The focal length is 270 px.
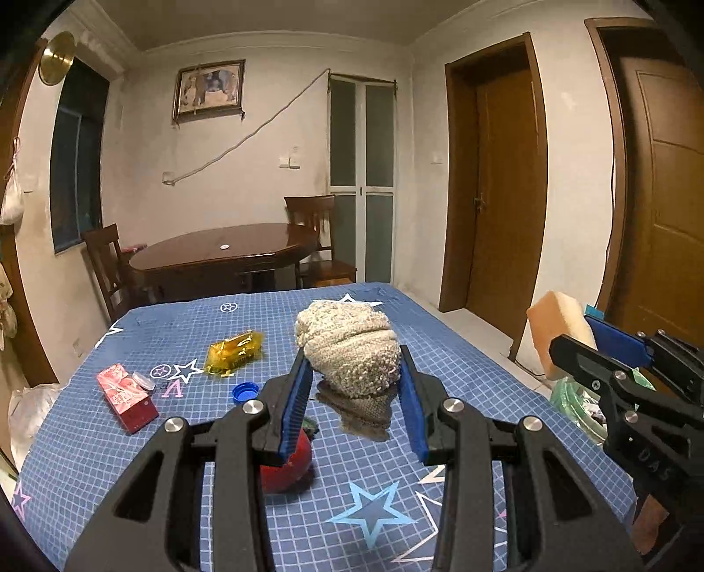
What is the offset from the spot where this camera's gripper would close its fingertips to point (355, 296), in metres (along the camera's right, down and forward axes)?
(0.001, -0.025, 0.497)

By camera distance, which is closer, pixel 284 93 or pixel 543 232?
pixel 543 232

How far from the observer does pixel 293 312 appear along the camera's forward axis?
1.780 ft

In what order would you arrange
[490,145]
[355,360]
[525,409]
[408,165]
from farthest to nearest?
[408,165], [490,145], [525,409], [355,360]

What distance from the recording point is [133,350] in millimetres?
369

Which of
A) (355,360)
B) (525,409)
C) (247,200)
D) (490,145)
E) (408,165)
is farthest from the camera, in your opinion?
(408,165)

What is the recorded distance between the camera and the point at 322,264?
83.27 inches

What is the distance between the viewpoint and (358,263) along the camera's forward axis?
8.181ft

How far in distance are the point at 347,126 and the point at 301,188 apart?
0.69 metres

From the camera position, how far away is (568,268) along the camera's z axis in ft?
3.40

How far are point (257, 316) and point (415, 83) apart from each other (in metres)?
2.53

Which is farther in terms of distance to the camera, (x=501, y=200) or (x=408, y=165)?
(x=408, y=165)

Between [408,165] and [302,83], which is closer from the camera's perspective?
[302,83]

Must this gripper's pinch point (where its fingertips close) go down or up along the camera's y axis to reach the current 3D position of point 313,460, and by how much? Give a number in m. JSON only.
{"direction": "down", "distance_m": 0.128}

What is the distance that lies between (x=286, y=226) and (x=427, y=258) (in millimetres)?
1220

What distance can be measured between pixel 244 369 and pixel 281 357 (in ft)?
0.21

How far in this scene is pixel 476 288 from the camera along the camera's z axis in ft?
6.76

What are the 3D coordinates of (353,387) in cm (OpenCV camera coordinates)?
(-0.1, 3.9, 10.7)

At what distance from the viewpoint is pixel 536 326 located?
156 millimetres

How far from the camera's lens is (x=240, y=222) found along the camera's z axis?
194.7 centimetres

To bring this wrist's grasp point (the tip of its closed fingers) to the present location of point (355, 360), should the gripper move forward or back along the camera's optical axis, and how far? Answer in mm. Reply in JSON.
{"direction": "back", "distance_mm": 25}

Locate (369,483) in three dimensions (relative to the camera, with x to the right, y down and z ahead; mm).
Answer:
(12, 171, 197)

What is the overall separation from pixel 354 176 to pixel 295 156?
54.2 centimetres

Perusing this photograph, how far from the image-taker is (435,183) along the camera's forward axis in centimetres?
201.0

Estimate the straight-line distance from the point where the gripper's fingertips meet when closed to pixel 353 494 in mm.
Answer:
151

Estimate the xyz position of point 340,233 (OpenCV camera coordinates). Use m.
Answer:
(-0.130, -0.513, 2.343)

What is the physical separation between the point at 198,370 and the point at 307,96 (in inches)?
87.71
